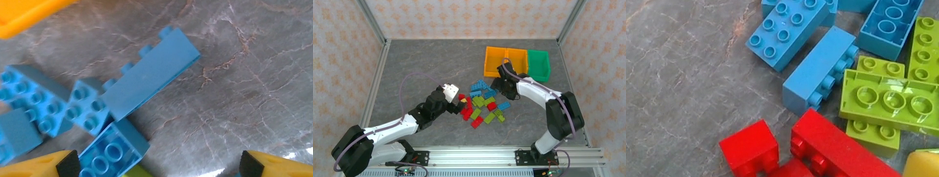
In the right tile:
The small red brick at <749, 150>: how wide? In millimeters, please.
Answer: 31 millimeters wide.
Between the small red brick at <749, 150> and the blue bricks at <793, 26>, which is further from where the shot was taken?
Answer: That would be the blue bricks.
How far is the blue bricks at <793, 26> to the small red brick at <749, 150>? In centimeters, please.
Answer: 10.0 centimeters
